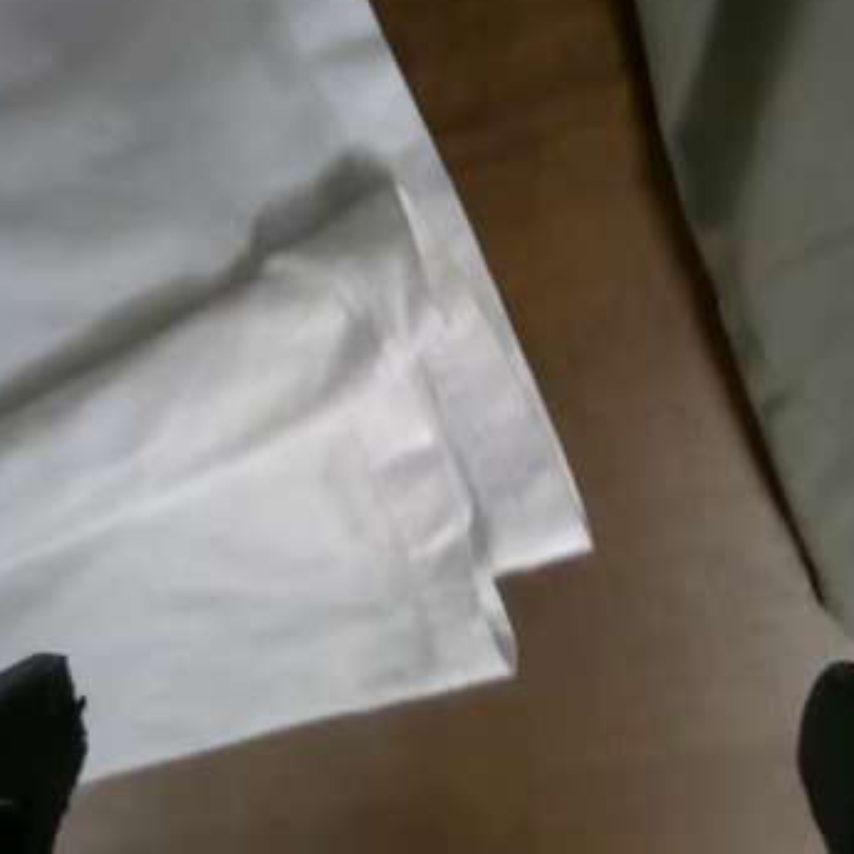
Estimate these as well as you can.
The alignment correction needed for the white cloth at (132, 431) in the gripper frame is 0.087m left and 0.029m down.
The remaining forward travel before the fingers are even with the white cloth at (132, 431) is 0.130m.
